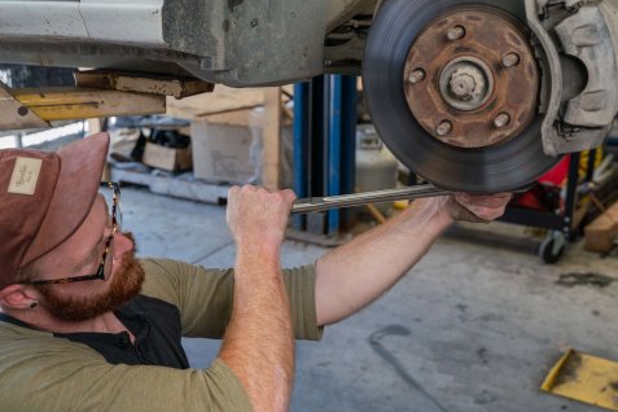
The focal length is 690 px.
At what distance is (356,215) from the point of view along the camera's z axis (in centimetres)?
421

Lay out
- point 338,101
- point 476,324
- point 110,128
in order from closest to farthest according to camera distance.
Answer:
point 476,324
point 338,101
point 110,128

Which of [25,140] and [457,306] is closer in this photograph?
[457,306]

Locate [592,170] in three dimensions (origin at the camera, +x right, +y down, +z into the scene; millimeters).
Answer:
(1717, -215, 4134)

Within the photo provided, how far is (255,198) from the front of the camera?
114cm

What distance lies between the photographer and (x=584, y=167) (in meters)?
4.16

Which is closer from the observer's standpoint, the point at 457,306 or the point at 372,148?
the point at 457,306

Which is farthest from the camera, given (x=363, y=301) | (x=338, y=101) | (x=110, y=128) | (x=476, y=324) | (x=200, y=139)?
(x=110, y=128)

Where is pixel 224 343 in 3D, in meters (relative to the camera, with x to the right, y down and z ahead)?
(-0.12, 0.20, 1.02)

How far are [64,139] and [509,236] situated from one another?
3.91 meters

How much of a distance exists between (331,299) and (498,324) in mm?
1759

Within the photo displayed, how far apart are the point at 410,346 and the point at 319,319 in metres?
1.47

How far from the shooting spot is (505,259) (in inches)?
143

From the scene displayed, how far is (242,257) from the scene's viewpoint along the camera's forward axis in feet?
3.61

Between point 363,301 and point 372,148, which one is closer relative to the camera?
point 363,301

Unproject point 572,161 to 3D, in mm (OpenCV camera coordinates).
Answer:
(1332, -226, 3461)

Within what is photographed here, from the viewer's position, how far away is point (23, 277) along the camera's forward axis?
3.44 feet

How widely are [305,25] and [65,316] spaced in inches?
26.8

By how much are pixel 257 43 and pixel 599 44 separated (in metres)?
0.60

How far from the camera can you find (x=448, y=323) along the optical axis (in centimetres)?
294

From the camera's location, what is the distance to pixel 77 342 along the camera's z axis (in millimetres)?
1094

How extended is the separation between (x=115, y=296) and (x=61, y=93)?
1.89 ft

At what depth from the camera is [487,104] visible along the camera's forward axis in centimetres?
108
